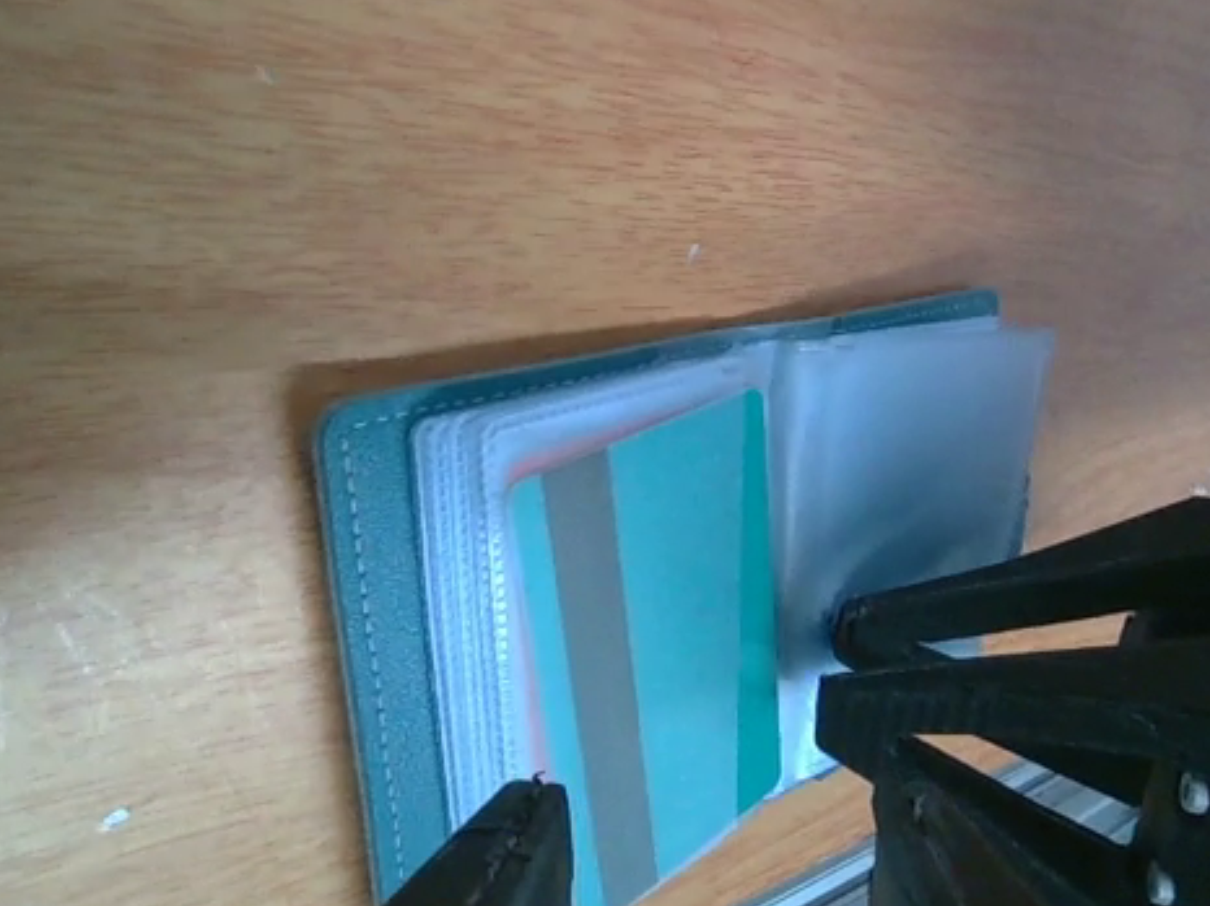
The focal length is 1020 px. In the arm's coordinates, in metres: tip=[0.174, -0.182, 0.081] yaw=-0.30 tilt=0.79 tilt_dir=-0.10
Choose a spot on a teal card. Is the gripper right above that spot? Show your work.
Teal card: pixel (645, 541)
Spot straight below the gripper: (395, 617)
Gap right in the picture ≈ 0.040 m
Gap up in the picture ≈ 0.002 m
Picture right, in the arm's axes = (cos(yaw), sin(yaw)) = (cos(-0.30), sin(-0.30)) = (0.955, -0.296)
Picture up, in the arm's axes = (-sin(yaw), cos(yaw)) = (0.296, 0.955)
Move = gap right × picture right + gap up × picture up = 0.040 × (0.955, -0.296) + 0.002 × (0.296, 0.955) = (0.039, -0.010) m
Target = tip + move = (0.174, -0.182) + (0.039, -0.010) = (0.213, -0.192) m
Length of the move = √(0.039² + (-0.010)²) = 0.040 m
Lined up (within 0.02 m)? 0.040 ≥ 0.02, so no
